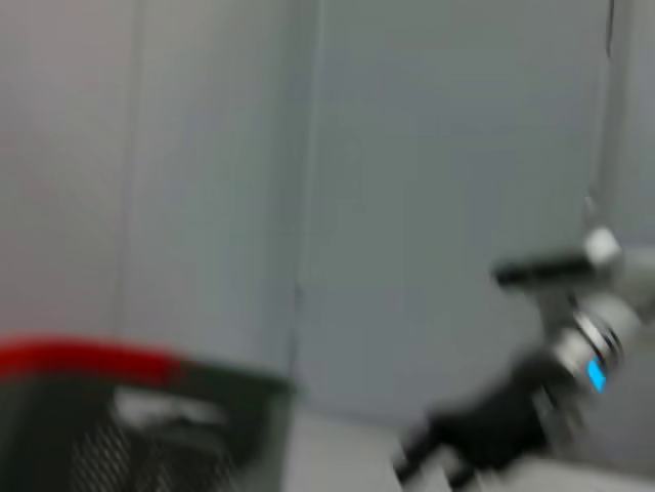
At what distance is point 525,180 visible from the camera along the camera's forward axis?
2.770 ft

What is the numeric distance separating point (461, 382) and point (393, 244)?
0.216 m

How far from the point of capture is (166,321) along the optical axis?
681 millimetres

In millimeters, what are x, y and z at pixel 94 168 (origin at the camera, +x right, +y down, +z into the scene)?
(-203, -73, 564)

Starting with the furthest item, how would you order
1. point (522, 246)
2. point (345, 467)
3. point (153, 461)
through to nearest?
point (522, 246) > point (345, 467) > point (153, 461)

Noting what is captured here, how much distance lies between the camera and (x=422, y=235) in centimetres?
89.0

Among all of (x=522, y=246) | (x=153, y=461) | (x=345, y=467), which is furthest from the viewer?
(x=522, y=246)

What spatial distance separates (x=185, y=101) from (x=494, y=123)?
0.423 meters

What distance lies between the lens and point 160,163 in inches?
25.45

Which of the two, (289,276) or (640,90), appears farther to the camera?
(289,276)

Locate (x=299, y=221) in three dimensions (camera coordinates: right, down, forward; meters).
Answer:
(-0.033, -0.043, 0.949)

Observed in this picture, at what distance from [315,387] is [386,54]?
503 mm

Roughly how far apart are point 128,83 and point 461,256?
0.499 m

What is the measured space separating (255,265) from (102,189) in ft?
0.997

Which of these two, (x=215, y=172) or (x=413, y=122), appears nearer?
(x=215, y=172)

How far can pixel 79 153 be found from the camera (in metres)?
0.545

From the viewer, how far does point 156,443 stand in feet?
1.558

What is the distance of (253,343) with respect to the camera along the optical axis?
863mm

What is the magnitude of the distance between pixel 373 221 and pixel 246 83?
272mm

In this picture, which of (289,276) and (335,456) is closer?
(335,456)

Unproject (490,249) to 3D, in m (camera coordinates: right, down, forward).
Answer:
(0.234, -0.001, 0.861)

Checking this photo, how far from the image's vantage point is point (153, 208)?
0.643 metres

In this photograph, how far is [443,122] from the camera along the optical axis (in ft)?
2.880
